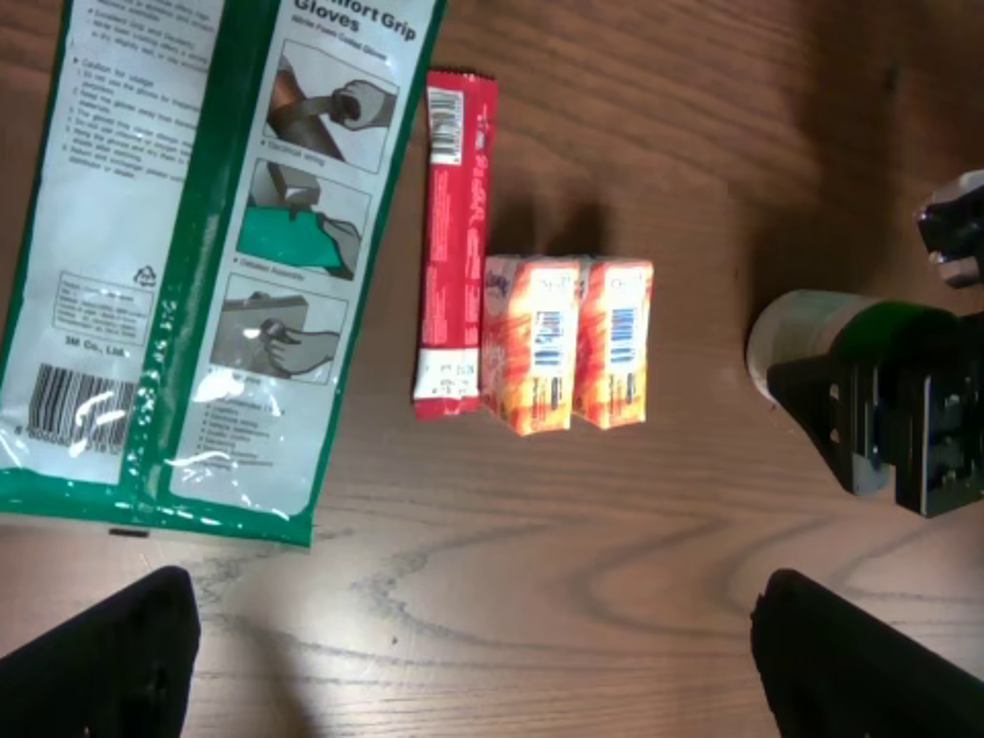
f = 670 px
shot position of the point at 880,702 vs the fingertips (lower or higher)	lower
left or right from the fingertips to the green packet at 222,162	left
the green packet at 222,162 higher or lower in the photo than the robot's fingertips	higher
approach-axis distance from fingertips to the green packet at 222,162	20.1 centimetres
